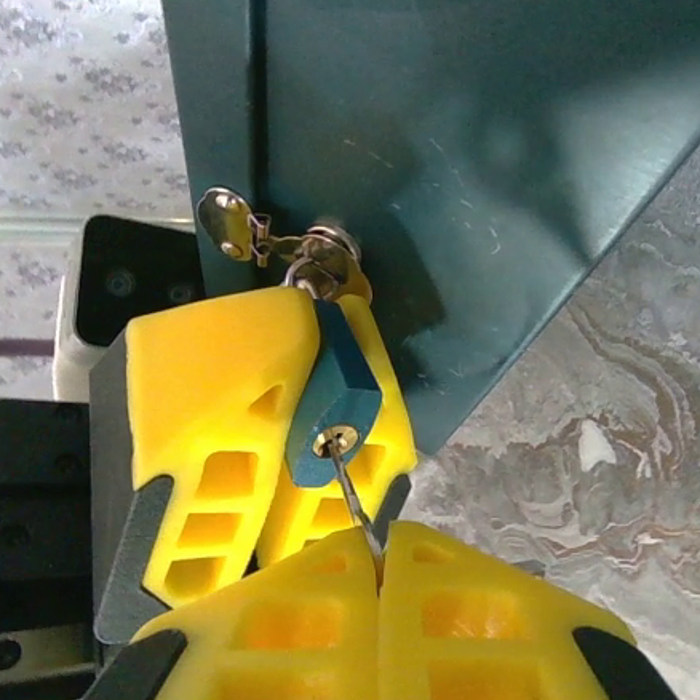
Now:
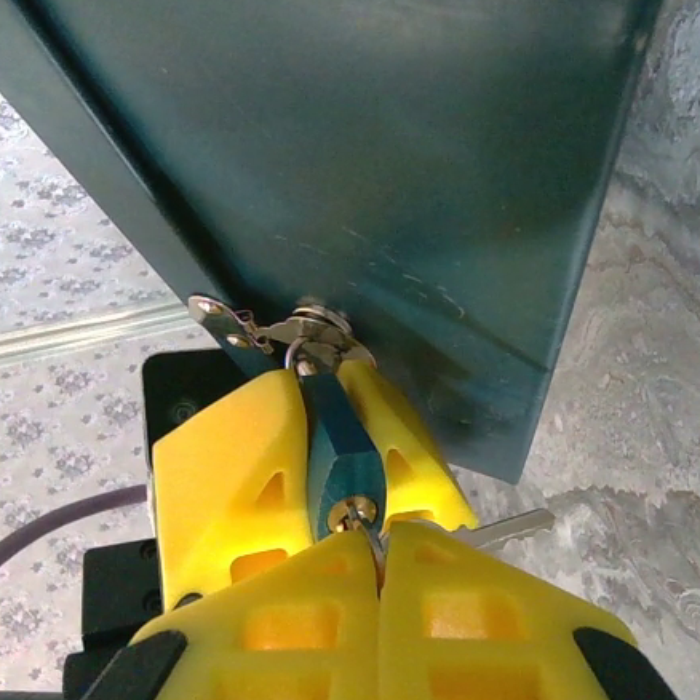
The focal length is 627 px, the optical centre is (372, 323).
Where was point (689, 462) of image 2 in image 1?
[531, 418]
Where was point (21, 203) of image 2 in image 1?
out of view
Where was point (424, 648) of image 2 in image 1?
on the gripper
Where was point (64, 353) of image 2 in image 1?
out of view
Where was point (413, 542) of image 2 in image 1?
on the gripper
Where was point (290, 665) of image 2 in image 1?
on the gripper
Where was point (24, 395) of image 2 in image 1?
out of view
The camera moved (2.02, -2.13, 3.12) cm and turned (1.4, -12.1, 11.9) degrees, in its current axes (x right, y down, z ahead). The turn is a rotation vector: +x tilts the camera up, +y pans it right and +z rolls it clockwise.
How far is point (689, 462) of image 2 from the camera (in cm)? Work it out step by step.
Match in image 1: (531, 418)
Lens distortion: small
Without the rotation = (531, 418) rotated by (-1.4, 12.1, -11.9) degrees = (702, 390)
Shift in y = 390 - 462 = -72 px
Pixels from centre = 390 - 323 = 67 px
Depth = (focal length × move down - pixels from centre × move ahead) / shift = (627 × (-2.13) - 67 × 3.12) / (-72) = (-1335.51 - 209.04) / (-72) = -1544.55 / (-72) = 21.5 cm
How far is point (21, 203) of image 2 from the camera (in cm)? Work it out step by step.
Match in image 1: out of view, so can't triangulate
Depth ≈ 61.3 cm
